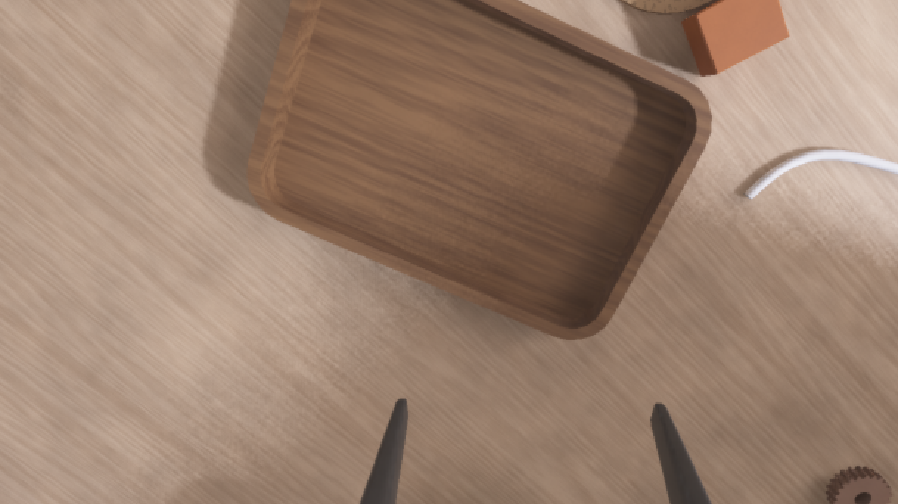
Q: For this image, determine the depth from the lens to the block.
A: ~28.7 cm
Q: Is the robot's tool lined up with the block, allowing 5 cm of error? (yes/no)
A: no
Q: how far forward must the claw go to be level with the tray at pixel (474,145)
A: ~21.8 cm
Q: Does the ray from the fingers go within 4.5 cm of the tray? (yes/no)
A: yes
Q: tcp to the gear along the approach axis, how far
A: ~13.1 cm
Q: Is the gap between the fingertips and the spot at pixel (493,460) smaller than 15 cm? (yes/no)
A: no
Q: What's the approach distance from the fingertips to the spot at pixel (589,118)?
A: ~22.2 cm
